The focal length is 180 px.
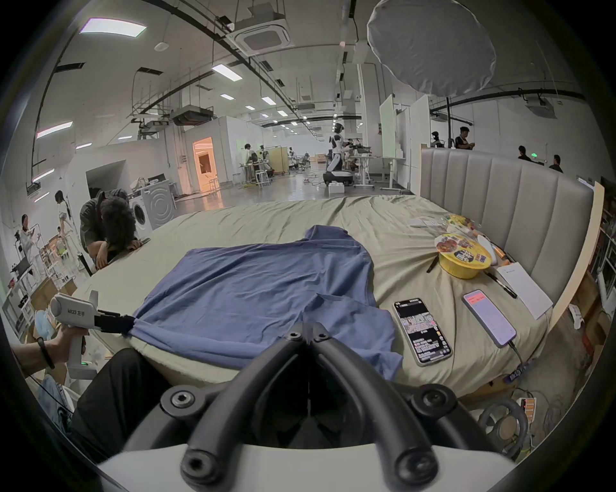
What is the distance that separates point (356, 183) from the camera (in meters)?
4.177

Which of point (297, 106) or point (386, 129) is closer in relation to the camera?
point (386, 129)

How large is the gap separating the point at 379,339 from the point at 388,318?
0.049 meters

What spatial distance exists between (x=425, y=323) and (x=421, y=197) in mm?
1071

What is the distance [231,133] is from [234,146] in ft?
1.852

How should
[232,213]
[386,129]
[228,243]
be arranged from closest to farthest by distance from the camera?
[228,243] → [232,213] → [386,129]

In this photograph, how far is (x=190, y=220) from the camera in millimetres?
1084

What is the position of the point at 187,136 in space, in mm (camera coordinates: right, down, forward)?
(-5010, -4573, 5565)

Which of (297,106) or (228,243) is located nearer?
(228,243)

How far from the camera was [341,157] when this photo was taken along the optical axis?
390.5cm

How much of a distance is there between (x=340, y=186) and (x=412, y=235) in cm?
308.0

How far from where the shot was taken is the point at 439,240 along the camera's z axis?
1.498 ft

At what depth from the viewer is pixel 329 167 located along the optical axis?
408.9cm

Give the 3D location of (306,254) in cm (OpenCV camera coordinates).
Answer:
(-0.5, 2.5, 55.1)

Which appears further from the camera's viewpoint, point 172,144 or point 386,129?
point 172,144

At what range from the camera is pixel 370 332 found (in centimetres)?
27.5

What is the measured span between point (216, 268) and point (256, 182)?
5998mm

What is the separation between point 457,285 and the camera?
0.355m

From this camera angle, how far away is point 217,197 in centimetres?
490.8

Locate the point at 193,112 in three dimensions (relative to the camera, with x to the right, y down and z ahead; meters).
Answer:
(-4.106, -4.787, 4.500)

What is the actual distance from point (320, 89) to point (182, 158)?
244.04 inches

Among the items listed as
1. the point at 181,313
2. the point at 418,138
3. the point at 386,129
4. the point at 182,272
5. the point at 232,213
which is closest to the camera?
the point at 181,313

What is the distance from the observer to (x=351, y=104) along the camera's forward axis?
5.504 metres
